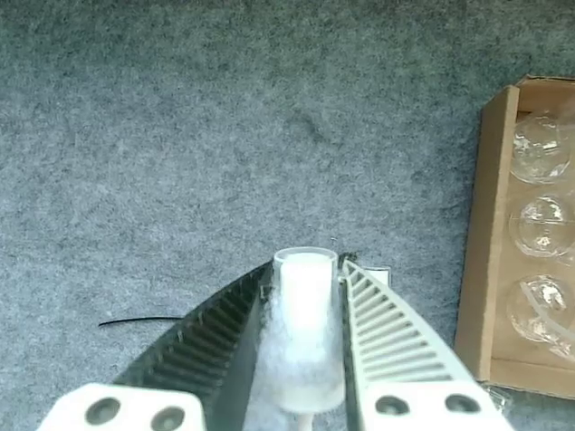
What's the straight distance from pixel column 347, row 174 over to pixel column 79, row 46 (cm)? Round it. About 19 centimetres, straight-line.
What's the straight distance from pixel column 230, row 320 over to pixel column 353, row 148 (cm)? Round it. About 17 centimetres, straight-line.
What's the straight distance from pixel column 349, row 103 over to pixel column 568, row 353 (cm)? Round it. About 20 centimetres, straight-line.
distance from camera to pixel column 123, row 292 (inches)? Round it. It's about 10 inches away.
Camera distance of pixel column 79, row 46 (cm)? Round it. 27 centimetres from the camera.
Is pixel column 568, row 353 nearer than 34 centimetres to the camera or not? yes
